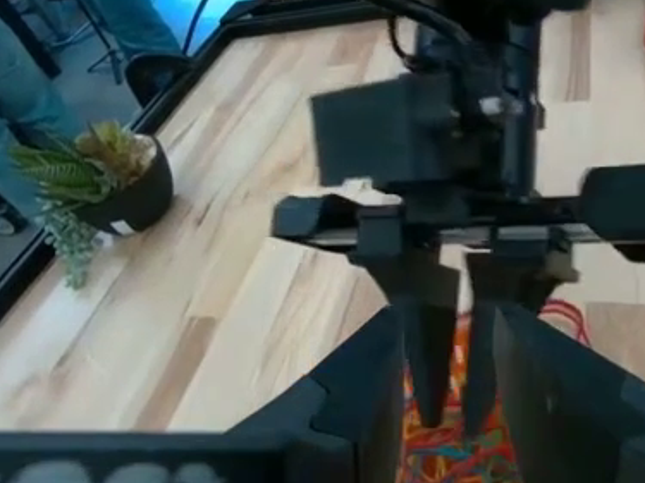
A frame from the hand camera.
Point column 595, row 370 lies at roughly 3 inches from the camera.
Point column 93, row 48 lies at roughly 148 inches from the camera.
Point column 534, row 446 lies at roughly 3 inches from the camera.
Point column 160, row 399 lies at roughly 16 inches from the camera.
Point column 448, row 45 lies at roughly 8 inches from the camera.
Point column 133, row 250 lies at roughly 21 inches from the camera.
